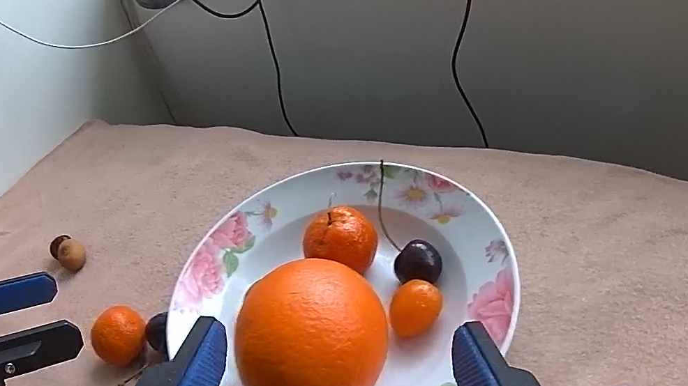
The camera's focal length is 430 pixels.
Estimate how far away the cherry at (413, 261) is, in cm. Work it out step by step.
Actual size: about 2.5 cm
Opposite edges: (394, 261), (442, 262)
Size in pixels = sqrt((442 - 394)^2 + (262 - 261)^2) = 48 px
Distance = focal length * actual size / size in pixels = 430 * 2.5 / 48 = 22.4 cm
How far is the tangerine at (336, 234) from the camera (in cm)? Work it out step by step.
Actual size: about 3.9 cm
Opposite edges: (307, 226), (377, 247)
Size in pixels = sqrt((377 - 307)^2 + (247 - 226)^2) = 73 px
Distance = focal length * actual size / size in pixels = 430 * 3.9 / 73 = 23.0 cm
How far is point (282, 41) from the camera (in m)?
0.466
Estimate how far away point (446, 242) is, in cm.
22.4
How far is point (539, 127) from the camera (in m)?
0.398
